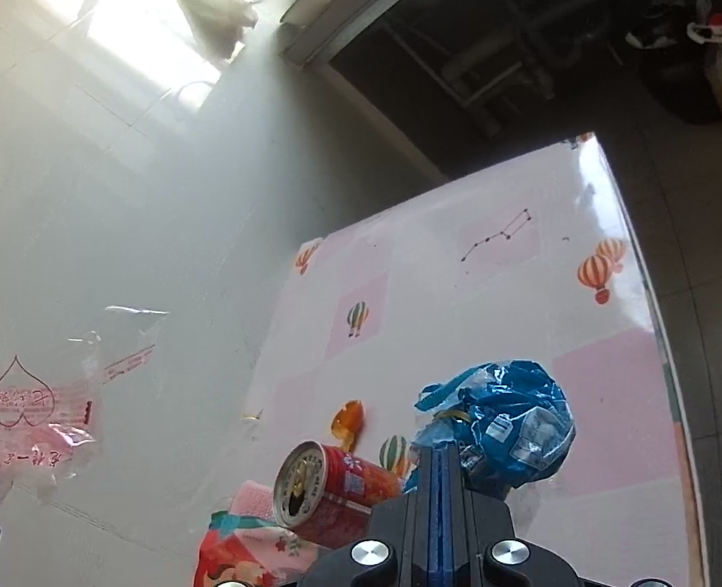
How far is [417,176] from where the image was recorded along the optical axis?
1.252 meters

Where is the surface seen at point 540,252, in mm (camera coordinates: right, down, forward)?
(139, -35, 336)

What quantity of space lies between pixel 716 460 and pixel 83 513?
0.878 meters

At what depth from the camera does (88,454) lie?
0.497 m

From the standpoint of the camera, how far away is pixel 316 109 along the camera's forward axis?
3.471ft

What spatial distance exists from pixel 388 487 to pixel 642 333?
178mm

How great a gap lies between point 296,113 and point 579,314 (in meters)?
0.905

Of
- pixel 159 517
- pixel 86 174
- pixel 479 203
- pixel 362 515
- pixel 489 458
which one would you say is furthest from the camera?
pixel 86 174

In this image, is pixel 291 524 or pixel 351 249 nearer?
pixel 291 524

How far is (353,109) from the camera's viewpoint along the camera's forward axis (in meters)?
1.159

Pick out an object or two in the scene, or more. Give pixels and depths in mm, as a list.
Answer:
- red can (328, 486): 231 mm
- pink table (491, 280): 361 mm
- crumpled blue plastic bag (505, 421): 112 mm

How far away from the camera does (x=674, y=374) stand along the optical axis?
194 mm

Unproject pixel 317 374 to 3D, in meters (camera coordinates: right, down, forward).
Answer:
(-0.049, 0.089, 0.500)

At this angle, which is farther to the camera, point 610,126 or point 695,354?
point 610,126

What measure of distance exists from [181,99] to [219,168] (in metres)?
0.180

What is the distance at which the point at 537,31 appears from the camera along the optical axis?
3.671ft

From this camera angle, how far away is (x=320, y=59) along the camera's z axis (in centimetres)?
107.1

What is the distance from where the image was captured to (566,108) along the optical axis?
1.318 m
